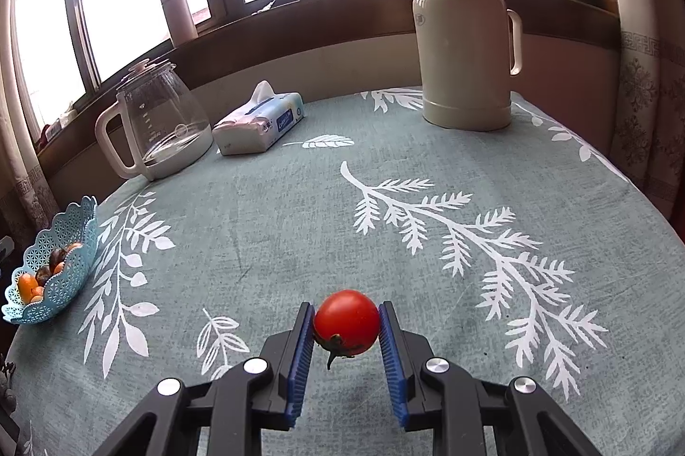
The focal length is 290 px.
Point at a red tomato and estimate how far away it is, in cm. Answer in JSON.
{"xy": [347, 322], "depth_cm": 10.7}
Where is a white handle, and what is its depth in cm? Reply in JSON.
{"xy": [106, 140], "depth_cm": 33.1}
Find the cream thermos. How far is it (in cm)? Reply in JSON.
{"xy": [463, 42], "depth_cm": 25.6}
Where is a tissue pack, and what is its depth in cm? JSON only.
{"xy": [259, 118], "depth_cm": 36.4}
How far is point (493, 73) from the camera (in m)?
0.272
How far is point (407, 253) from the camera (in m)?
0.188
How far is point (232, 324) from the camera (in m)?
0.173
